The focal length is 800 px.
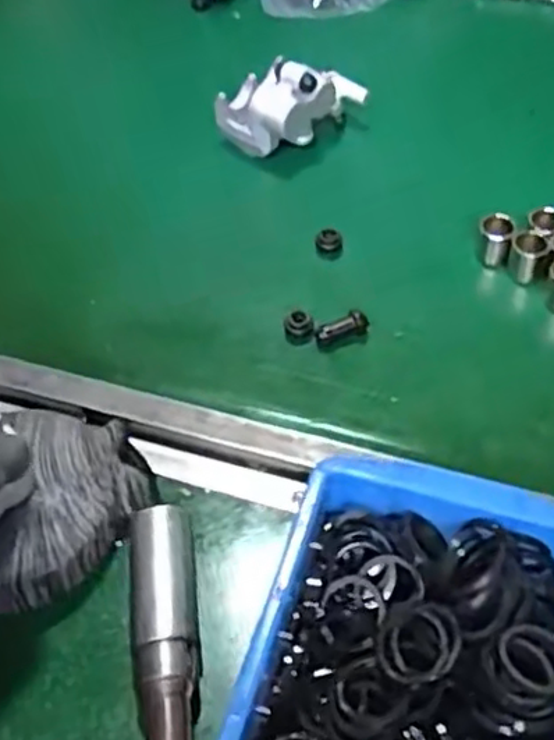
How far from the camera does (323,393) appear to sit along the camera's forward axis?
18.68 inches

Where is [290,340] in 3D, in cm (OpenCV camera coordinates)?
(0.9, -1.8, 49.6)

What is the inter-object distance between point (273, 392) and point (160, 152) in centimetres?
57.9

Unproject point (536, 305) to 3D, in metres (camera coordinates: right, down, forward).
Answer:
(0.173, -0.043, 0.518)

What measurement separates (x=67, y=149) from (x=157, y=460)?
66.0 centimetres

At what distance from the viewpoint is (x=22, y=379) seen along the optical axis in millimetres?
482

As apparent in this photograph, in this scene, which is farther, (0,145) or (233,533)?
(0,145)

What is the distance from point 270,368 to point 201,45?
18.27 inches

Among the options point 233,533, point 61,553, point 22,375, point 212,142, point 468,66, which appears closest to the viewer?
point 61,553

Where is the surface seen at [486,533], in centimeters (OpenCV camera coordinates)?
(9.8, 7.5, 37.0)

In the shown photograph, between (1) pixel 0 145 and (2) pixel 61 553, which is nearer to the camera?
(2) pixel 61 553

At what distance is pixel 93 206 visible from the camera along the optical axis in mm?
1031

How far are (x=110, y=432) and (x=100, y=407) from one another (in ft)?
0.095

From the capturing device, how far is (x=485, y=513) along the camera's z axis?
37.2 cm

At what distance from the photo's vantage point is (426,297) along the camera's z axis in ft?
1.701

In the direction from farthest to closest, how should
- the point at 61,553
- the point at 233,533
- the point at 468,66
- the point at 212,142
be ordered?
the point at 212,142
the point at 468,66
the point at 233,533
the point at 61,553

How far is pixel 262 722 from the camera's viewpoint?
342 mm

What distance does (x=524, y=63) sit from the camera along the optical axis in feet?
2.342

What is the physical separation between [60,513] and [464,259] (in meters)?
0.302

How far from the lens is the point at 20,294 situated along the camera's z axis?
1.044 metres

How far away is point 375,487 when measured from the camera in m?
0.385

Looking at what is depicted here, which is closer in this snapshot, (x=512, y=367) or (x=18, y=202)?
(x=512, y=367)

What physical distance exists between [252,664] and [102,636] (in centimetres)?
9.9
